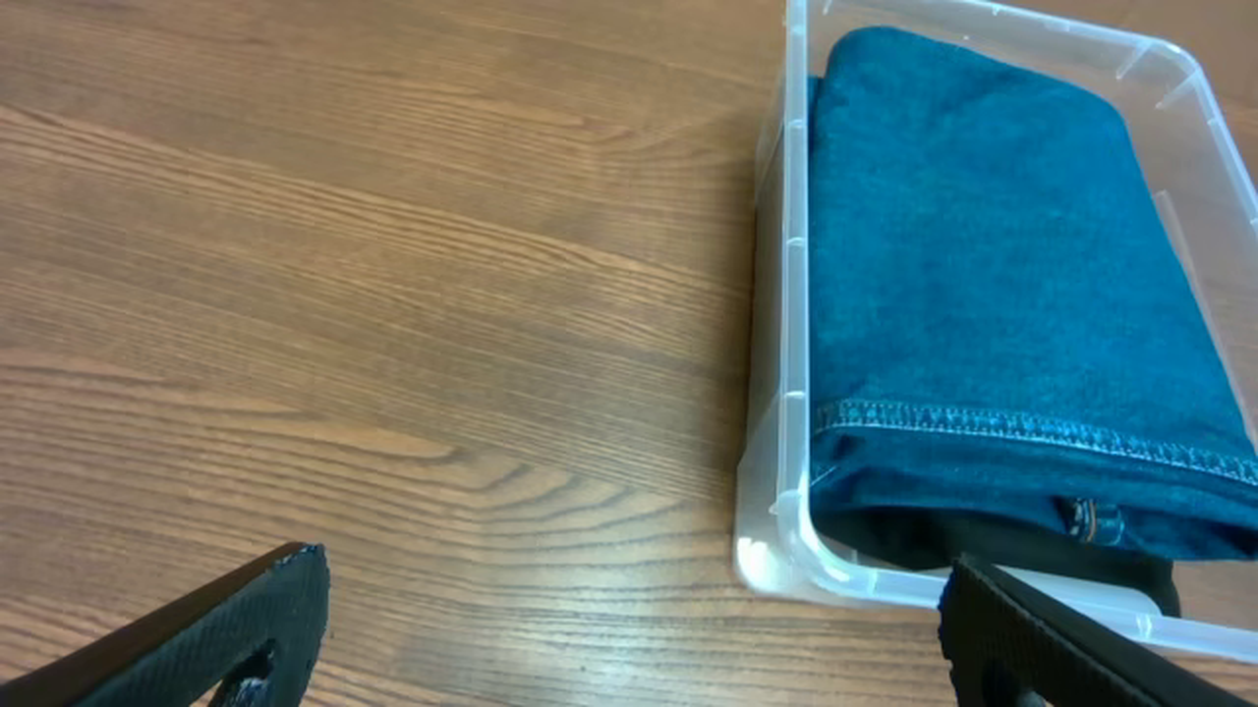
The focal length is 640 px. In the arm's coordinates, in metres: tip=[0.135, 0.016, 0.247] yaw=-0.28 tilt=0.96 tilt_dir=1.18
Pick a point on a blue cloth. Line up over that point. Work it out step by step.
Blue cloth: pixel (1025, 403)
Spot straight below the gripper: (547, 660)
Error right in the image ≈ 0.198 m
Error up in the image ≈ 0.100 m
Image right, in the arm's axes = (cos(yaw), sin(yaw)) = (cos(-0.28), sin(-0.28)) = (0.961, -0.276)
Image up, in the arm's axes = (-sin(yaw), cos(yaw)) = (0.276, 0.961)
Move = error right × image right + error up × image up = 0.198 × (0.961, -0.276) + 0.100 × (0.276, 0.961) = (0.218, 0.041) m
Goal = tip + move = (0.135, 0.016) + (0.218, 0.041) = (0.353, 0.057) m
Length of the move = √(0.218² + 0.041²) = 0.222 m
Lined up before moving (within 0.02 m)? 0.222 ≥ 0.02, so no
